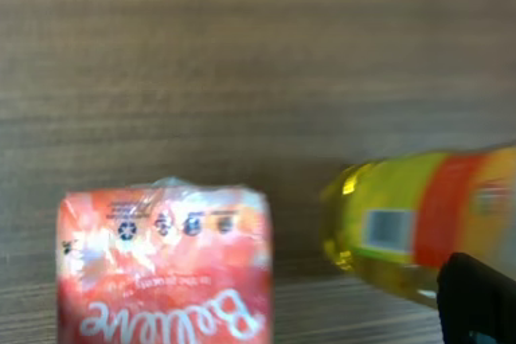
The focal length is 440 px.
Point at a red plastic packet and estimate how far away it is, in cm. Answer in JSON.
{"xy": [164, 246], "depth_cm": 10.8}
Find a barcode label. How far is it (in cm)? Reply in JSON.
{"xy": [389, 222], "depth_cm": 17.3}
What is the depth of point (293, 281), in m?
0.224
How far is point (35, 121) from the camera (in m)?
0.215
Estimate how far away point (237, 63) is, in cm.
23.9
